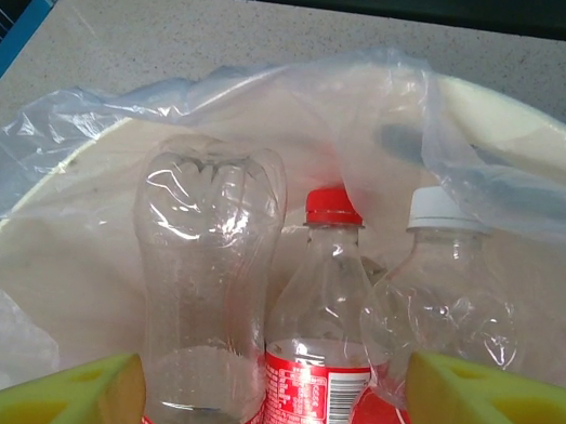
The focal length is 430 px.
relative depth pixel (264, 52) wrt the upturned bottle located at (206, 277) ... 39 cm.
pixel (28, 244) camera range ... 16 cm.
pixel (317, 127) depth value ... 17 cm.
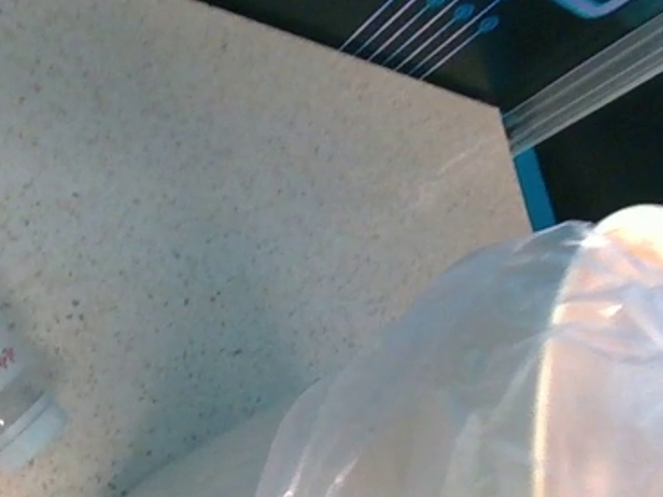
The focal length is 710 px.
relative depth pixel (595, 149) wrt pixel (154, 376) ... 37 cm.
pixel (53, 461) camera range ... 36 cm.
pixel (105, 391) depth value ... 39 cm.
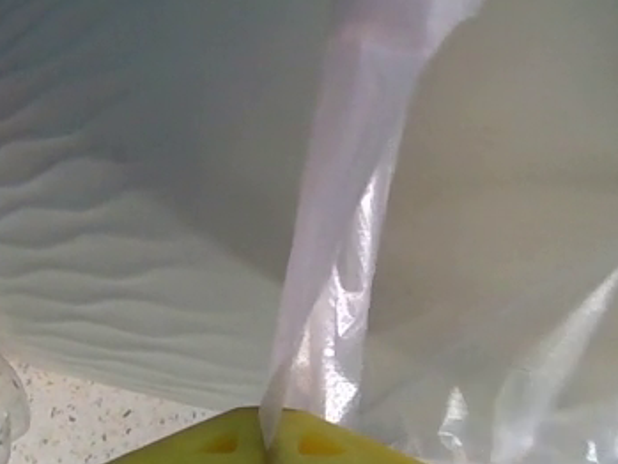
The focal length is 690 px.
relative depth pixel (85, 333) wrt pixel (291, 461) ... 15 cm.
pixel (98, 445) camera range ... 35 cm.
pixel (119, 415) depth value ... 36 cm.
